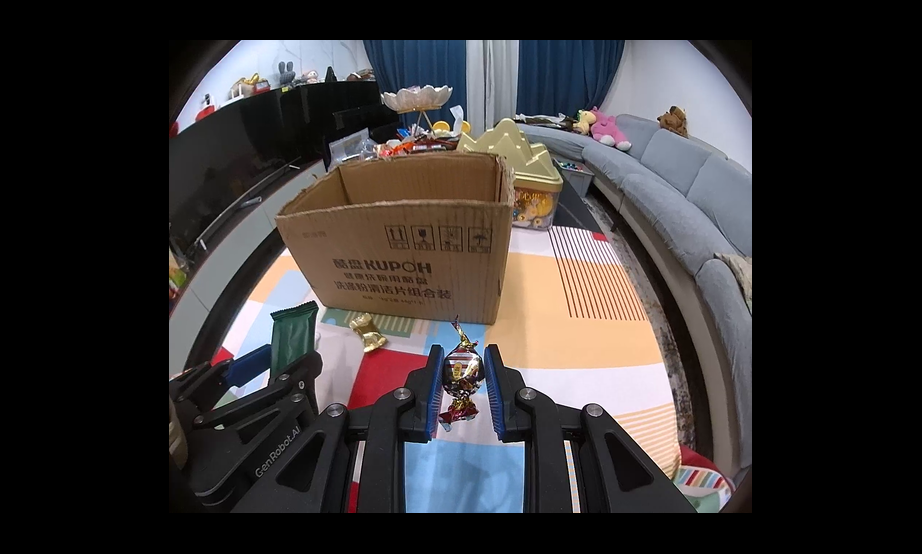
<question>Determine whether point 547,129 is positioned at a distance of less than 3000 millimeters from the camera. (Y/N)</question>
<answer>Y.</answer>
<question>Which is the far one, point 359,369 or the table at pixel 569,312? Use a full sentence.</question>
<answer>In terms of distance to the camera, between point 359,369 and the table at pixel 569,312 the larger belongs to the table at pixel 569,312.</answer>
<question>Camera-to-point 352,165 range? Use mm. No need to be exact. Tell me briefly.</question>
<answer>The camera is separated from point 352,165 by 253 millimeters.</answer>
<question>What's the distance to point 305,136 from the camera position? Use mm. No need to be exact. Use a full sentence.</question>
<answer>From the viewpoint of this photo, point 305,136 is 1111 millimeters away.</answer>
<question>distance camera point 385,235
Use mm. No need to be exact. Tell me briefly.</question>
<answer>The photo places point 385,235 at a depth of 166 millimeters.</answer>
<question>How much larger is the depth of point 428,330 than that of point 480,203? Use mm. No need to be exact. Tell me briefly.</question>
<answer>The range offset of point 428,330 beyond point 480,203 is 112 millimeters.</answer>
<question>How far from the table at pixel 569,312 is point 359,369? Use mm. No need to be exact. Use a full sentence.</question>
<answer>The real-world distance between point 359,369 and the table at pixel 569,312 is approximately 261 millimeters.</answer>
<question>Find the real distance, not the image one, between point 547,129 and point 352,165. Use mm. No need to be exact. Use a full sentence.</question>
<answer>The real-world distance between point 547,129 and point 352,165 is approximately 1891 millimeters.</answer>
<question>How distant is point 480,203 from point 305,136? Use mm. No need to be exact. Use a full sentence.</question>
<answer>The actual distance between point 305,136 and point 480,203 is close to 1966 millimeters.</answer>
